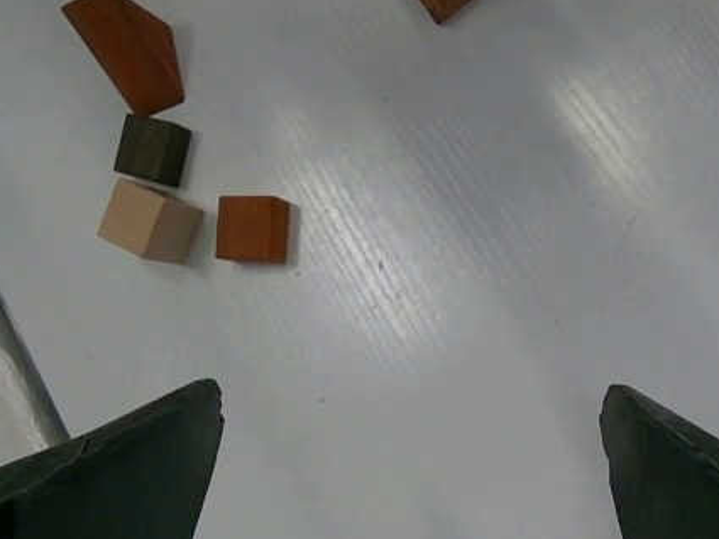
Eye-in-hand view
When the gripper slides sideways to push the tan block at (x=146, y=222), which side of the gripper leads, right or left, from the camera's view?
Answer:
Left
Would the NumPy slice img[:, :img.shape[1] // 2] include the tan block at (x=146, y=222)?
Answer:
Yes
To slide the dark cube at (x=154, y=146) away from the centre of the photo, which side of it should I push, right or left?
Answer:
Right
